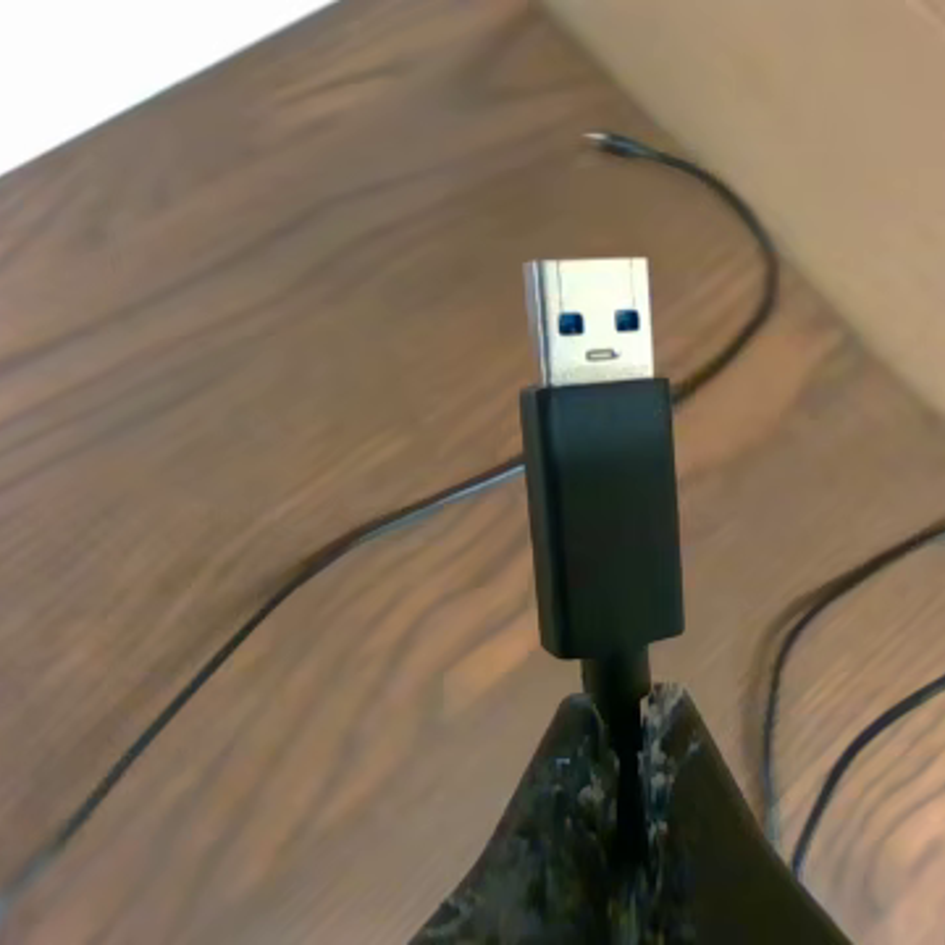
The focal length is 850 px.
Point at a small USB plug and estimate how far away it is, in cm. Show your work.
Pixel: (591, 311)
Edge pixels: (585, 260), (594, 380)
Size in pixels = √((594 − 585)² + (380 − 260)²) = 120 px
Physical size ≈ 1.3 cm
Depth = focal length × physical size ÷ size in pixels = 850 × 1.3 ÷ 120 = 9.2 cm
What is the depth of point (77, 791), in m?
0.340
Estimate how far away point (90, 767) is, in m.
0.344
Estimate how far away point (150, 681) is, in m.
0.357
